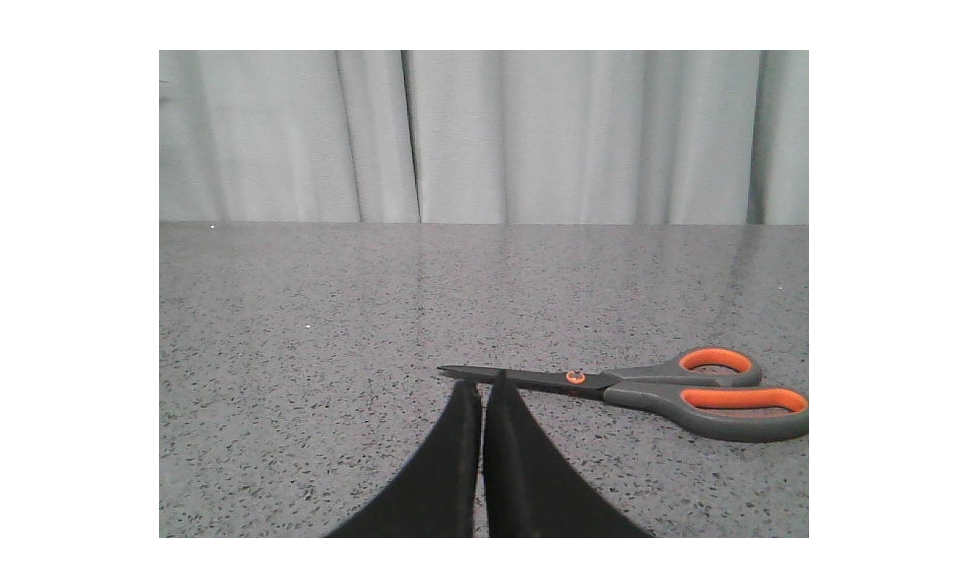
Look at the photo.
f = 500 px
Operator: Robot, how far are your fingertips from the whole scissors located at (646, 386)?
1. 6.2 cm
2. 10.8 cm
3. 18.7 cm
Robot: 3
